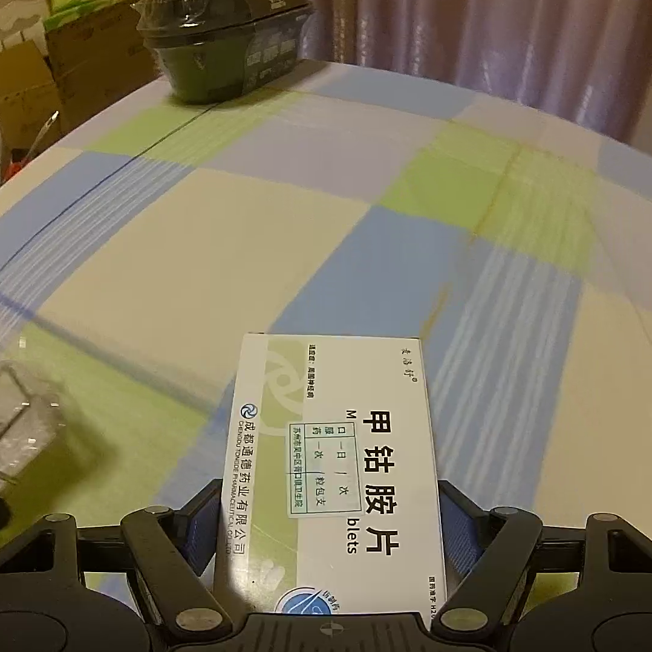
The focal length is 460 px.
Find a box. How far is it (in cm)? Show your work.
Location: (330, 498)
Endpoints: (224, 473), (436, 482)
Size in pixels = √((436 - 224)² + (482 - 473)²) = 212 px
Actual size ≈ 6.1 cm
Depth = focal length × actual size / size in pixels = 460 × 6.1 / 212 = 13.2 cm
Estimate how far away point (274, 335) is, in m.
0.158
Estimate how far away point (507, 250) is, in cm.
25.7
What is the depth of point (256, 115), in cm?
36.3
